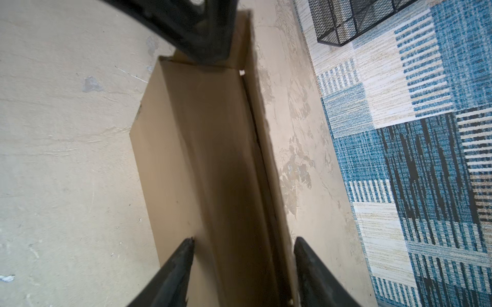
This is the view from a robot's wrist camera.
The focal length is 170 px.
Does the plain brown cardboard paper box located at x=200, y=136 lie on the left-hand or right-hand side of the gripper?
left
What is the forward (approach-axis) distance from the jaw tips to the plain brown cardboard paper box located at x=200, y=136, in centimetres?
2.2 cm
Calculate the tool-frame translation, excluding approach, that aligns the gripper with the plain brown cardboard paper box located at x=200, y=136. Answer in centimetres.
left 2.1 cm / up 5.3 cm
